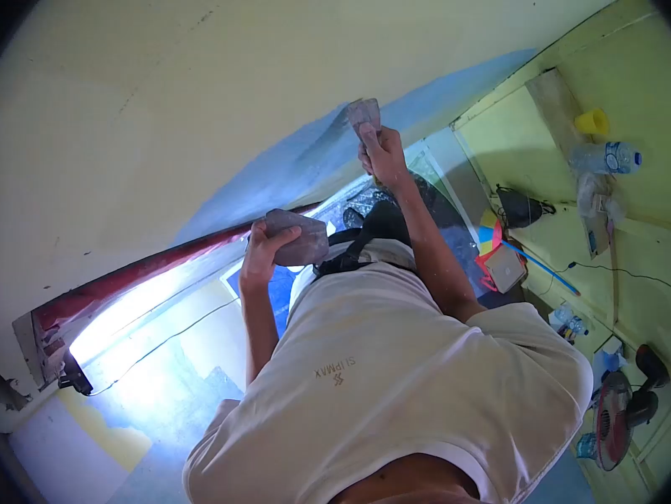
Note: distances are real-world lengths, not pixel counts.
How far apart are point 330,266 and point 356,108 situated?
0.265 metres

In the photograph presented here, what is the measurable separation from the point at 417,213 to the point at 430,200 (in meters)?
1.725

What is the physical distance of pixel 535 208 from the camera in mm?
1084

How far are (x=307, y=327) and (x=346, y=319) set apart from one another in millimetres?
51

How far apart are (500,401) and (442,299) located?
0.271 metres

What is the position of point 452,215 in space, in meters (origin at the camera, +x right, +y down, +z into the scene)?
(0.950, -0.294, 1.933)

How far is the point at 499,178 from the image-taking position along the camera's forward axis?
1.404 meters

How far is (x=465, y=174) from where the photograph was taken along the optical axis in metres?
1.811

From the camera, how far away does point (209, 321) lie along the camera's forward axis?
2493 mm

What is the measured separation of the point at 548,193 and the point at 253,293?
1324mm

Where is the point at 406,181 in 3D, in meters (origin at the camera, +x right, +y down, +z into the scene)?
(0.115, -0.115, 0.398)

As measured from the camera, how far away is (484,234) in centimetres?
185.4

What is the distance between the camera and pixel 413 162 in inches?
73.43

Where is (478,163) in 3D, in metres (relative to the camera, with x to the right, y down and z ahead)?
(1.097, -0.684, 1.679)

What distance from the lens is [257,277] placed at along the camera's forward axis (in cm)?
40.2

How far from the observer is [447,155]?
71.68 inches

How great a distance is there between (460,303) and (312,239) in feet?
0.883

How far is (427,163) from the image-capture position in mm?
1866
